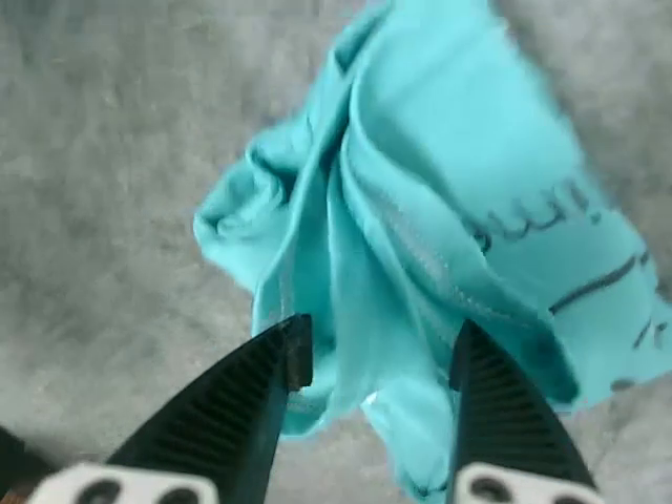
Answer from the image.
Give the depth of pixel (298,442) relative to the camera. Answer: Approximately 23.5 centimeters
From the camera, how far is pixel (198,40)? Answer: Approximately 14.7 centimeters
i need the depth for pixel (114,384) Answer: Approximately 22.1 centimeters
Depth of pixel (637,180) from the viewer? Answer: Approximately 16.5 centimeters
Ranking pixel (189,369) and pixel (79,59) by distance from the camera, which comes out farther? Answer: Pixel (189,369)
